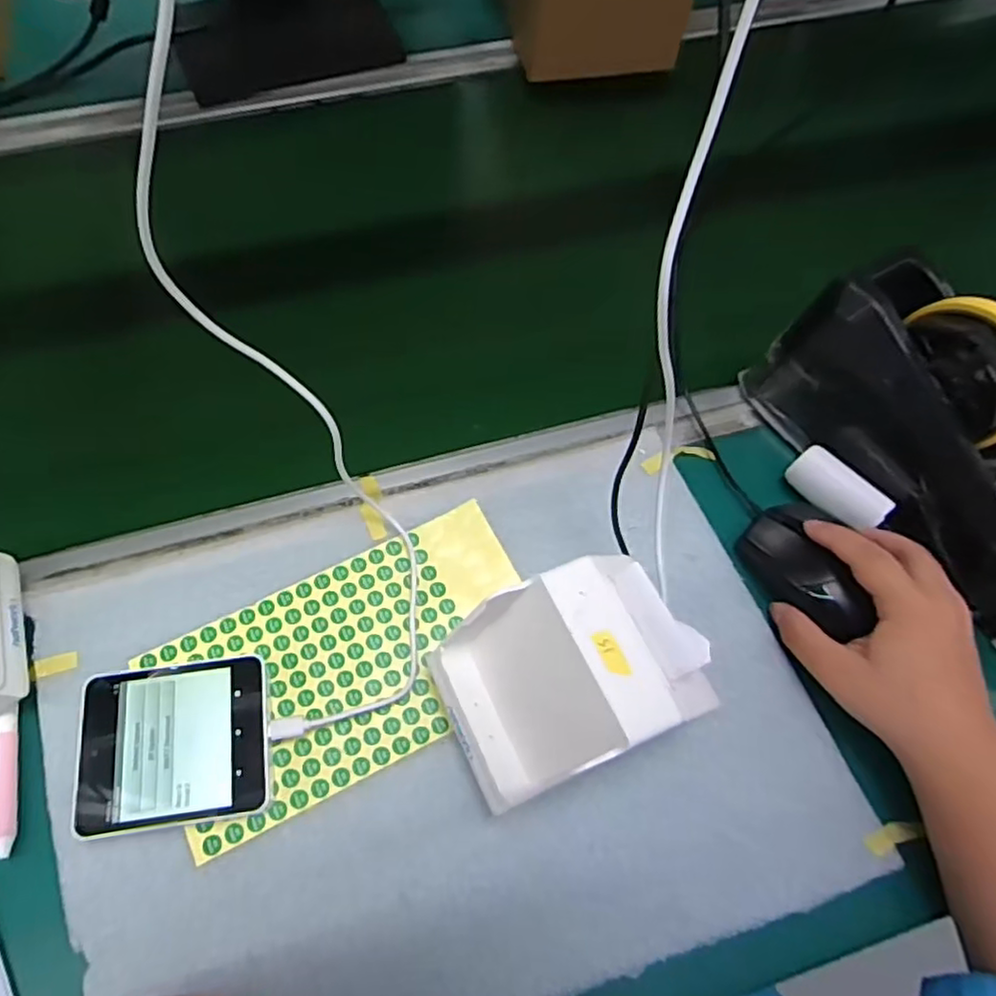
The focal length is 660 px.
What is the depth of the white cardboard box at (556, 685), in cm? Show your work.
Edge pixels: (464, 753), (703, 637)
Physical size ≈ 13.4 cm
Apparent size = √((703 − 464)² + (753 − 637)²) = 266 px
Distance = focal length × physical size / apparent size = 660 × 13.4 / 266 = 33.2 cm
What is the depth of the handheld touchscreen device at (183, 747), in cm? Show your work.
Edge pixels: (78, 748), (268, 748)
Physical size ≈ 10.2 cm
Apparent size = 268 − 78 = 190 px
Distance = focal length × physical size / apparent size = 660 × 10.2 / 190 = 35.4 cm
